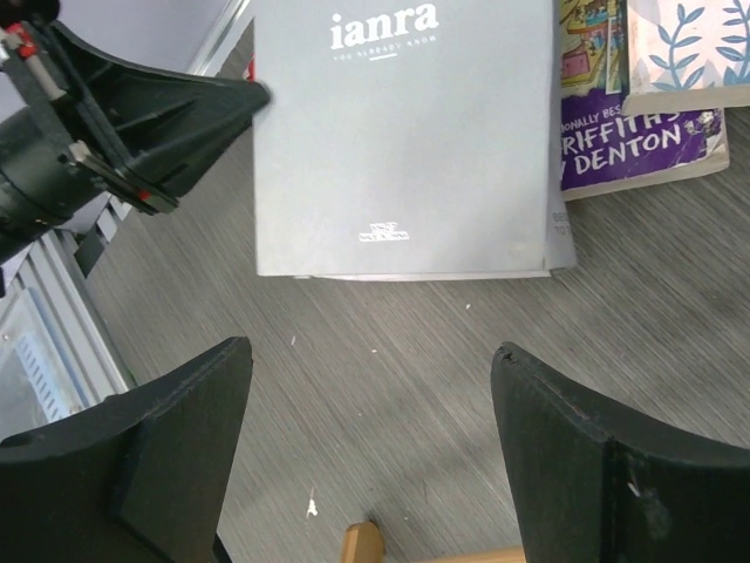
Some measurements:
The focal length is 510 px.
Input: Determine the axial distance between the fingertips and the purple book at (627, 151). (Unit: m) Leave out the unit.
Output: 0.125
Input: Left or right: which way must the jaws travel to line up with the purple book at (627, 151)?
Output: right
